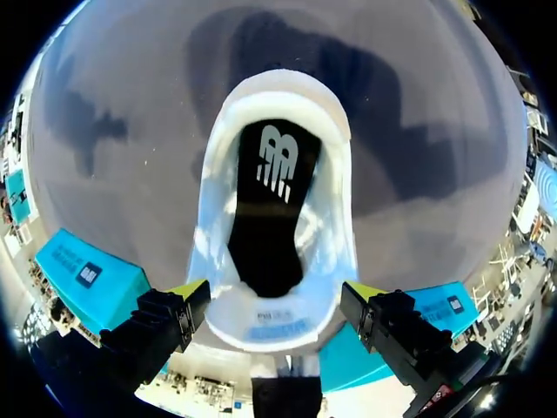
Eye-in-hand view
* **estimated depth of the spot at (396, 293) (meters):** 0.069
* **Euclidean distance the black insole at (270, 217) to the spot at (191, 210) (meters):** 0.105
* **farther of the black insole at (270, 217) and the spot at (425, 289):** spot at (425, 289)
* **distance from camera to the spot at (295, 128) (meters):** 0.118
